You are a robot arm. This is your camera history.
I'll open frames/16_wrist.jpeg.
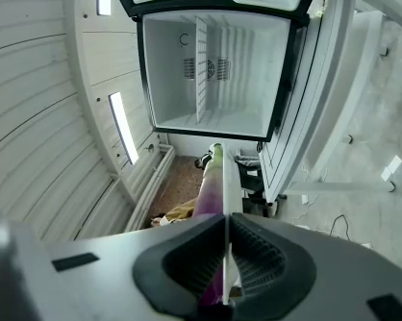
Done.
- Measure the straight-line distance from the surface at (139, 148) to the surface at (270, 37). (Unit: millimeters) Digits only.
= 3364
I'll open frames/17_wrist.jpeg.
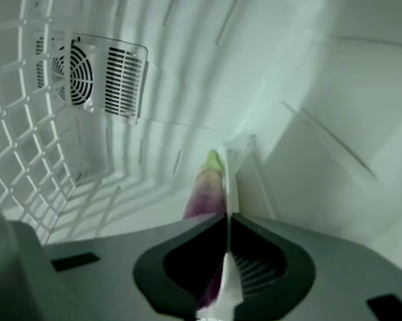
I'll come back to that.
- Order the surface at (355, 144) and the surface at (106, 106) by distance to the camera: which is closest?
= surface at (355, 144)
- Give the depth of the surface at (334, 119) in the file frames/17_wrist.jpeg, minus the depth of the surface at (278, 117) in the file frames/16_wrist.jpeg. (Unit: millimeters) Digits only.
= -418
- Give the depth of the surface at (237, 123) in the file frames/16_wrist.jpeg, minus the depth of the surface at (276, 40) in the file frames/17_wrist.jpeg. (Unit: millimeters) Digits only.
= 440
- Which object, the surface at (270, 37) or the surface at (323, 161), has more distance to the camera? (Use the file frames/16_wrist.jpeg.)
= surface at (323, 161)
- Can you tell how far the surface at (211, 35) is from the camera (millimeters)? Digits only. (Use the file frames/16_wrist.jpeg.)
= 466
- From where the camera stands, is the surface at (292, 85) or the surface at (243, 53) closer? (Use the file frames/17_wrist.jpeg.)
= surface at (292, 85)
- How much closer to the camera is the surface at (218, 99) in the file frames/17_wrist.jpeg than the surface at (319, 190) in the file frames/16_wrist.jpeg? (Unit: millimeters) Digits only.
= 310
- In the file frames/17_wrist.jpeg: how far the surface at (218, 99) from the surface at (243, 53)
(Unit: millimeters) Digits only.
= 63
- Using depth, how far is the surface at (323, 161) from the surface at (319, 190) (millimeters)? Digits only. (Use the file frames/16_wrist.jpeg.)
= 127
